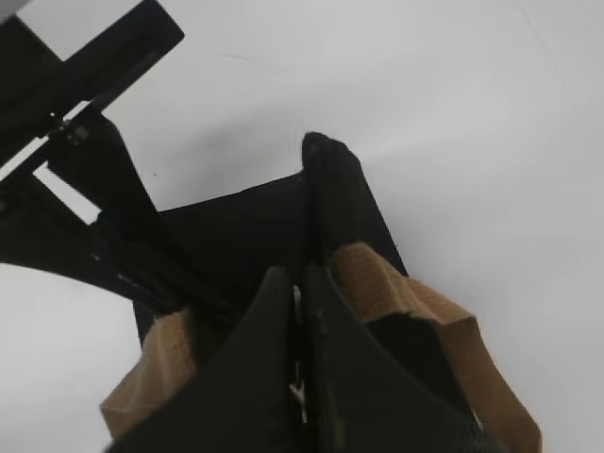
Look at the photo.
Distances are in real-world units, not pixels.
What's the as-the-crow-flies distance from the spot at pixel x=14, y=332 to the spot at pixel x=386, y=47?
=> about 34.4 centimeters
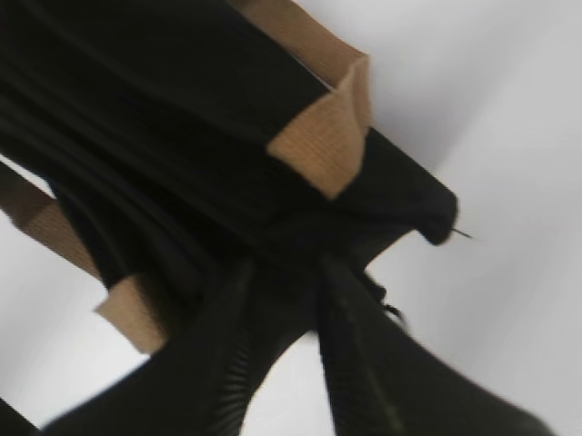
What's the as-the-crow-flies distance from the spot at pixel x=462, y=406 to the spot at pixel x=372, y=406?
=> about 1.2 centimeters
